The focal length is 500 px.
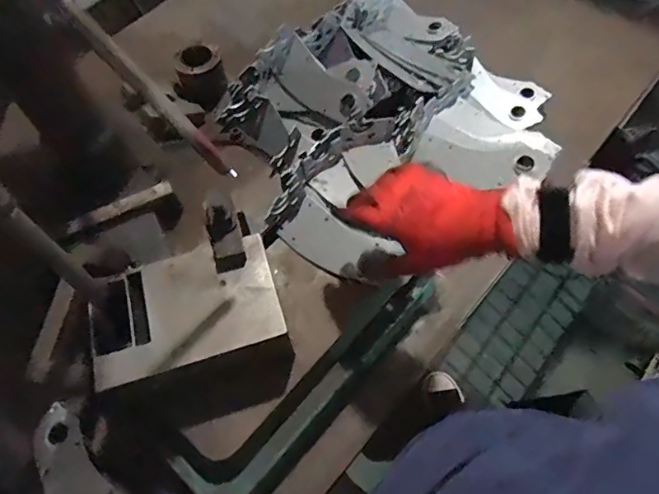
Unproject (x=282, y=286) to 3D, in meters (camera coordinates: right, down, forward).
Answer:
(-0.054, 0.046, 0.580)

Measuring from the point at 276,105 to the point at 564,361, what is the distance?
1085mm

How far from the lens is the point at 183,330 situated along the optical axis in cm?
47.6

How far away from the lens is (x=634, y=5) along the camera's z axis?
889 millimetres

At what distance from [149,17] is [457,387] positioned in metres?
1.06

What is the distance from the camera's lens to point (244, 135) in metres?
0.73

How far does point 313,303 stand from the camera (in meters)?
0.57

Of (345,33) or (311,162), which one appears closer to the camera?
(311,162)

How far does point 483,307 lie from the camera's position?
4.614ft

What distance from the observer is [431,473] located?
0.39 meters

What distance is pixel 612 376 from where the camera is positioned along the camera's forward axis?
1.30 m

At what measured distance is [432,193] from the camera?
0.43m

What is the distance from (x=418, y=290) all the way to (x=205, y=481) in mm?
316

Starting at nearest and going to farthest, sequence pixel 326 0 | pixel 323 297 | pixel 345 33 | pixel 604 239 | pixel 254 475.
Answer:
pixel 604 239 → pixel 254 475 → pixel 323 297 → pixel 345 33 → pixel 326 0

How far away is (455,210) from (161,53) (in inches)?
28.63

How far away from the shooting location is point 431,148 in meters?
0.66

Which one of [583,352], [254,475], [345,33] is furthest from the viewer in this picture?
[583,352]

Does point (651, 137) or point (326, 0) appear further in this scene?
point (651, 137)

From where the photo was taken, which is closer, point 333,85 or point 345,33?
point 333,85

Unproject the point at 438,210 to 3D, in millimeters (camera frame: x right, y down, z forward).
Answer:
(92, -31, 418)

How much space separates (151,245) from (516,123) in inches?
21.18

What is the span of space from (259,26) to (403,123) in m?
0.42

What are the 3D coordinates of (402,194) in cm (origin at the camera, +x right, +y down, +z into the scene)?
(6.5, -4.7, 44.4)
